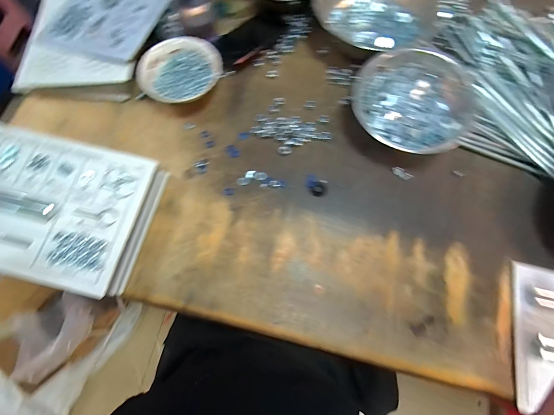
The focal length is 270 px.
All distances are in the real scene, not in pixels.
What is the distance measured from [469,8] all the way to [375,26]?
232mm

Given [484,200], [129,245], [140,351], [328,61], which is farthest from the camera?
[140,351]

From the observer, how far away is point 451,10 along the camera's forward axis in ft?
2.079

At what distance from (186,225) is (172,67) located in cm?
32.7

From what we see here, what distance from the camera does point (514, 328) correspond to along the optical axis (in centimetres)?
44.9

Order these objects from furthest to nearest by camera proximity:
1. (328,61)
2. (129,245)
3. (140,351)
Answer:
(140,351) → (328,61) → (129,245)

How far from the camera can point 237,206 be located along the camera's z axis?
49.7cm

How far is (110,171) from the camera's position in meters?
0.454

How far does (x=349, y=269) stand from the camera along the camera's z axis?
46.8 centimetres

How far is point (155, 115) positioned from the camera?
554mm

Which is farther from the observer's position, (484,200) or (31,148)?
(484,200)

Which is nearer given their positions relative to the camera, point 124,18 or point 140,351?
point 124,18

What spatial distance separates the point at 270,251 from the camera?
47.9 cm

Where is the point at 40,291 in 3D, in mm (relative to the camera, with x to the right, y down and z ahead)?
(-776, 277, 877)

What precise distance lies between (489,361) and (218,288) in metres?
0.448

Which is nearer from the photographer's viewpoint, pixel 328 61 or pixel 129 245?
pixel 129 245

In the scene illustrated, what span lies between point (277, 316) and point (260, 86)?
0.448 m

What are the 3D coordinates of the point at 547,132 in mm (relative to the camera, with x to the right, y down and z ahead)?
(516, -142, 526)

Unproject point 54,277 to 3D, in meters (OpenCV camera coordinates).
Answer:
(-0.328, 0.104, 0.395)

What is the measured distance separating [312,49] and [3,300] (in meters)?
1.153

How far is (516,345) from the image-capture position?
1.447 feet

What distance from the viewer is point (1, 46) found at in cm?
144.6

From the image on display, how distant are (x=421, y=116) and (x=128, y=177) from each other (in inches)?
21.69
